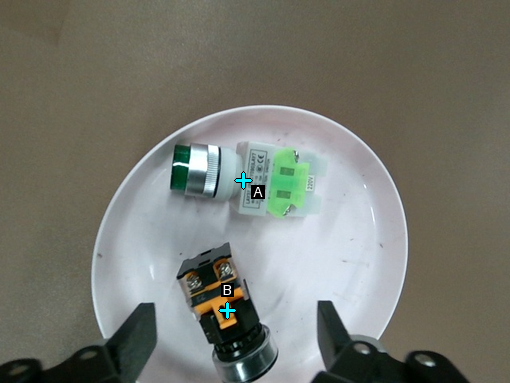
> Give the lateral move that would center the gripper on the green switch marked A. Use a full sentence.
The sideways correction needed to align the end effector with the green switch marked A is 0.3 centimeters right.
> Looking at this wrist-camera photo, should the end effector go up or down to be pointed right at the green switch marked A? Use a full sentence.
Going by the hand-eye camera, the hand must shift toward the green switch marked A up.
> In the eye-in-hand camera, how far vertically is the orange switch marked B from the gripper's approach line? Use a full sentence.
For the arm to point straight at the orange switch marked B, its up/down shift in the gripper's own frame is 0.8 centimeters up.
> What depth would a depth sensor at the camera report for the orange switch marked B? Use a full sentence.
Relative to the camera, the orange switch marked B sits at a depth of 14.9 centimeters.
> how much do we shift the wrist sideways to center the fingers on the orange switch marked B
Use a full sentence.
Compared with the fingertips, the orange switch marked B sits off to the side by 0.4 centimeters left.
